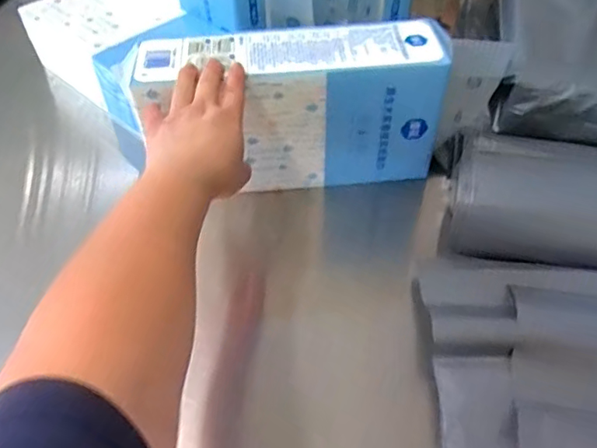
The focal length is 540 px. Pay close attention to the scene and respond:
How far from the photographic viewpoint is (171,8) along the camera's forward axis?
768mm

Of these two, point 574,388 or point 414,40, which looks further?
point 414,40

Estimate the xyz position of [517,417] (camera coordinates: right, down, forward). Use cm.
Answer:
(17.4, 15.4, 42.7)

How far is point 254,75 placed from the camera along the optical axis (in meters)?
0.523

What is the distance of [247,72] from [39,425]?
386 mm

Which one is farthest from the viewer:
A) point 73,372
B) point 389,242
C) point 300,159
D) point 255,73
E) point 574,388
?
point 389,242

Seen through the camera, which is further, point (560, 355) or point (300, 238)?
point (300, 238)

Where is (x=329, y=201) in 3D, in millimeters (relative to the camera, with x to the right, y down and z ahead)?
(38, -28, 666)

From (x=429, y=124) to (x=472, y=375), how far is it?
0.270m

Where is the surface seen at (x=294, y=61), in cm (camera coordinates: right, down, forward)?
(-0.4, -16.3, 53.9)

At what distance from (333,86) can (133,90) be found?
0.197m

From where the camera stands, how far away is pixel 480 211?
55.9 centimetres

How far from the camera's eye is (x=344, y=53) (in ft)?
1.787

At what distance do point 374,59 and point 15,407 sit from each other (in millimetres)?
441

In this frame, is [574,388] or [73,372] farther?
[574,388]

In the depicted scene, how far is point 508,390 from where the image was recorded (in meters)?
0.441

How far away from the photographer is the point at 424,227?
2.237 ft

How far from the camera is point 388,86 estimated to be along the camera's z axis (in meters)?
0.545

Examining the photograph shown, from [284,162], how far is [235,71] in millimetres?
133

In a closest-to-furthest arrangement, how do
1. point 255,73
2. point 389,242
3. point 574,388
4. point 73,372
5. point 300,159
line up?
point 73,372 → point 574,388 → point 255,73 → point 300,159 → point 389,242

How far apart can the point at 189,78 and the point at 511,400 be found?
0.403 m

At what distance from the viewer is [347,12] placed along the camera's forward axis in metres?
0.778

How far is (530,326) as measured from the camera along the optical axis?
470 millimetres
